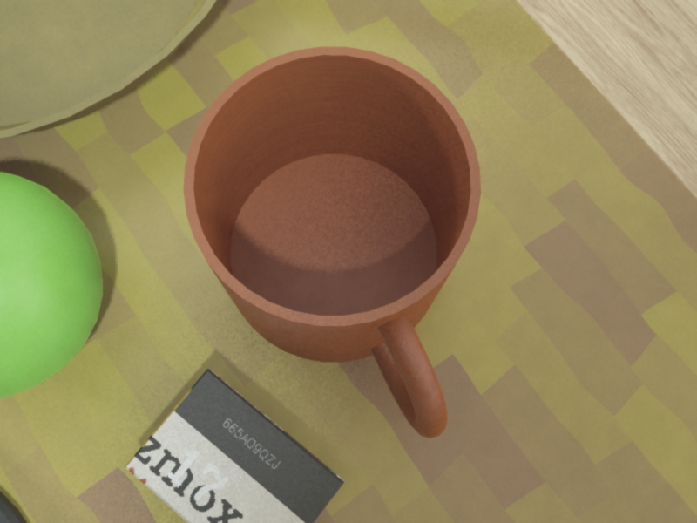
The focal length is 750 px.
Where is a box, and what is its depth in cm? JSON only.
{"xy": [231, 462], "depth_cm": 25.4}
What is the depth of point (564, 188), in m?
0.312
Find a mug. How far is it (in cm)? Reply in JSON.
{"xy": [337, 209], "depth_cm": 30.4}
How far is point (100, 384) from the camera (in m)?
0.289
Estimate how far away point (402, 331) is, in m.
0.222
